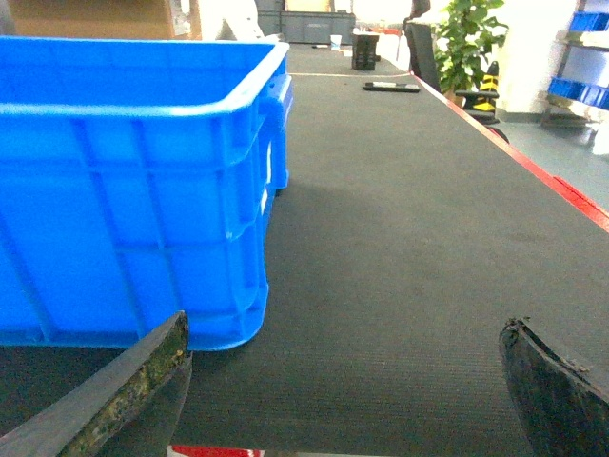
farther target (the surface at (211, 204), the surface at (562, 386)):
the surface at (211, 204)
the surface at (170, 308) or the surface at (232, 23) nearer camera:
the surface at (170, 308)
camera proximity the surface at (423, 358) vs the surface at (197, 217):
the surface at (197, 217)
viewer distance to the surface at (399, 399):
25.1cm
